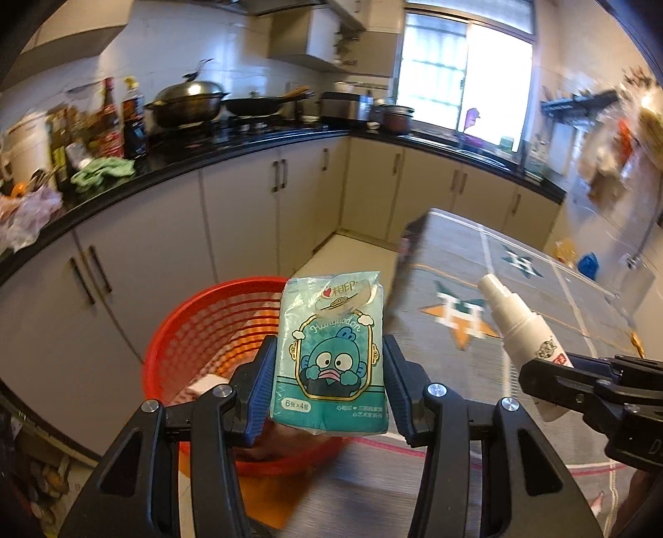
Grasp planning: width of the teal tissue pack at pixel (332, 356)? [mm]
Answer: 46
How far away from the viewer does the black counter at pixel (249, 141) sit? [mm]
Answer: 745
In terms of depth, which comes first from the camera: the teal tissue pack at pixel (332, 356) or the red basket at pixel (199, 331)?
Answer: teal tissue pack
